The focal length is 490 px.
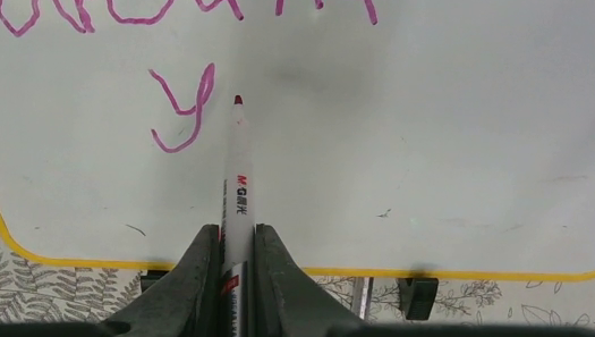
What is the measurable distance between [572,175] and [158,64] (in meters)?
0.197

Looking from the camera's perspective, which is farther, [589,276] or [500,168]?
[589,276]

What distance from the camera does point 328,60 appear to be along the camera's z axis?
0.660 ft

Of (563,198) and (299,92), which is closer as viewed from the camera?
(299,92)

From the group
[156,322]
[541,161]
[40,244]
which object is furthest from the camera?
[40,244]

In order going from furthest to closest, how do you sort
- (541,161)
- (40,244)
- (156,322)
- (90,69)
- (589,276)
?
(589,276)
(40,244)
(541,161)
(90,69)
(156,322)

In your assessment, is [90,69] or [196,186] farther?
[196,186]

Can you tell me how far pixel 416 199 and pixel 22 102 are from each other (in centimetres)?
19.1

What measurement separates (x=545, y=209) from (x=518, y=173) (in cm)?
3.1

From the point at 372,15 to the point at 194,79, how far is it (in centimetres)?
7.5

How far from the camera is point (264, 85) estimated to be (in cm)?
20.6

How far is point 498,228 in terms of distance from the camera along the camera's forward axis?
0.265 meters

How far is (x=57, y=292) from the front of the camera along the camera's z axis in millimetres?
293

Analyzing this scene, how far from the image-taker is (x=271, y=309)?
0.086 metres

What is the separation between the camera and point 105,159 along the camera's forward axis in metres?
0.227

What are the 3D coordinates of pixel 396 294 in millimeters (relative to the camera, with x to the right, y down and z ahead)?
(59, 77, 306)

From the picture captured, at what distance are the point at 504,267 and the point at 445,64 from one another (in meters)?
0.137

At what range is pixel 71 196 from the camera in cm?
24.1

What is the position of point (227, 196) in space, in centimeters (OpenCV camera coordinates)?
(-2.1, 0.9, 14.6)

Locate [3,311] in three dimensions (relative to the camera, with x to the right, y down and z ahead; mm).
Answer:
(-187, 91, 289)

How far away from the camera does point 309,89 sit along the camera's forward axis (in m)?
0.208

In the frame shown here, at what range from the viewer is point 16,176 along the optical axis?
9.10 inches

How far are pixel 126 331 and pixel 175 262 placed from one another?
0.694ft
